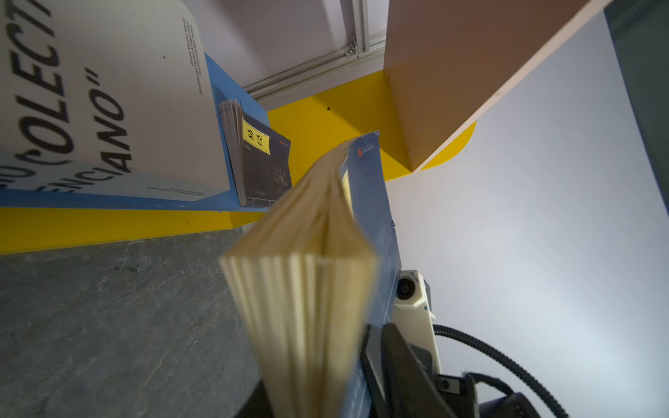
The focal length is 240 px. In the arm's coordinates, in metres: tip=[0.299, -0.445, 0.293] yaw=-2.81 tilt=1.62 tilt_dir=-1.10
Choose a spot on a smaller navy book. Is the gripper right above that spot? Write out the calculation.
Smaller navy book: pixel (259, 148)
Going straight down, the gripper lands at: (140, 400)
Error right in the image ≈ -0.079 m (as if seen from straight overhead; perspective puts the point's pixel right of the landing spot)
Error up in the image ≈ 0.302 m
Image right, in the arm's axes = (cos(yaw), sin(yaw)) = (cos(-2.81), sin(-2.81)) = (-0.946, -0.326)
Image up, in the arm's axes = (-sin(yaw), cos(yaw)) = (0.326, -0.946)
Move = error right · image right + error up · image up = -0.079 · (-0.946, -0.326) + 0.302 · (0.326, -0.946) = (0.173, -0.260) m
Goal = tip + move = (0.299, -0.445) + (0.173, -0.260) = (0.472, -0.705) m
Length of the move = √(0.173² + (-0.260)²) = 0.312 m
Lined up (within 0.02 m)? 0.312 ≥ 0.02, so no
